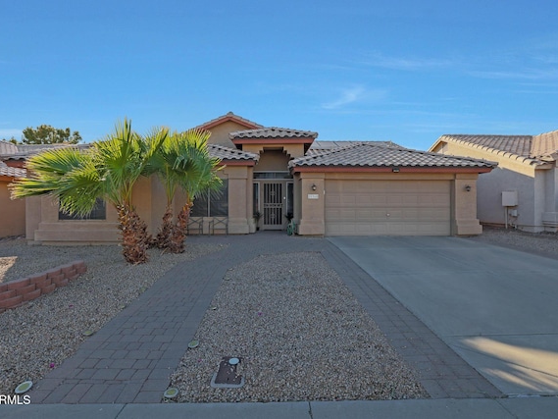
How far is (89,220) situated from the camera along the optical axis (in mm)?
12322

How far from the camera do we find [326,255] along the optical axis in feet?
31.3

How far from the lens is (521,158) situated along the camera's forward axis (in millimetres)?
15510

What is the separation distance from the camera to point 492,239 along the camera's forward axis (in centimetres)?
1296

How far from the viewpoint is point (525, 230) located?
51.5 feet

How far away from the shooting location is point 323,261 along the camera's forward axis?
868 cm

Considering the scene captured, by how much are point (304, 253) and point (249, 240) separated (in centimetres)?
317

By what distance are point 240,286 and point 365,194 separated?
8926 millimetres

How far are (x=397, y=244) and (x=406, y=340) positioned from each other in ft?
25.2

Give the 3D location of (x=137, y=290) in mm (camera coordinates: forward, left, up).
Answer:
(6148, 2545, -1466)

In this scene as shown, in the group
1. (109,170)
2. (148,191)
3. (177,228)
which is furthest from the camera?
(148,191)

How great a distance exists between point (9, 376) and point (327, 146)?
808 inches

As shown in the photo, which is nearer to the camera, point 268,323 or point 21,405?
point 21,405

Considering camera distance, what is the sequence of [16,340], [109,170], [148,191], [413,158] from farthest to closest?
[413,158]
[148,191]
[109,170]
[16,340]

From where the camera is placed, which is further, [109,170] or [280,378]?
[109,170]

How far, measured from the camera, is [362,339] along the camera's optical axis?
13.6 ft

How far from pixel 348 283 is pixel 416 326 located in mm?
2078

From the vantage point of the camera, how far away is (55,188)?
23.9ft

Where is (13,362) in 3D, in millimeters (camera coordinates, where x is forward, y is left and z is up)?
(3579, 2803, -1613)

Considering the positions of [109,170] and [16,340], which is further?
[109,170]

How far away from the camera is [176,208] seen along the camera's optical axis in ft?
45.0

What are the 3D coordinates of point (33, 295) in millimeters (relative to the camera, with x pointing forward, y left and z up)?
(5531, 3993, -1405)

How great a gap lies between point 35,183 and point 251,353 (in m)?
6.39
